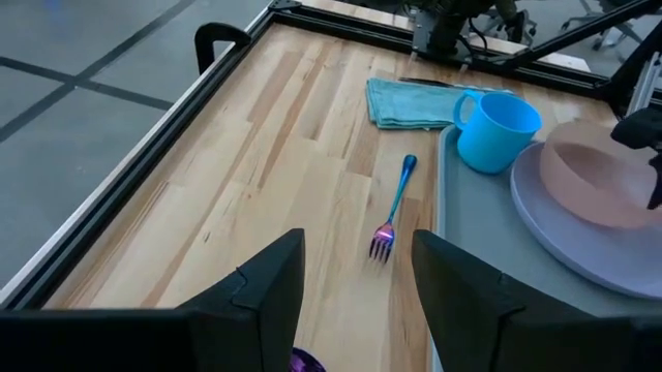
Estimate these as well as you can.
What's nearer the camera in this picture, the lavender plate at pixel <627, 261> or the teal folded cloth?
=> the lavender plate
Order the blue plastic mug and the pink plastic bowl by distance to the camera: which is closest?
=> the blue plastic mug
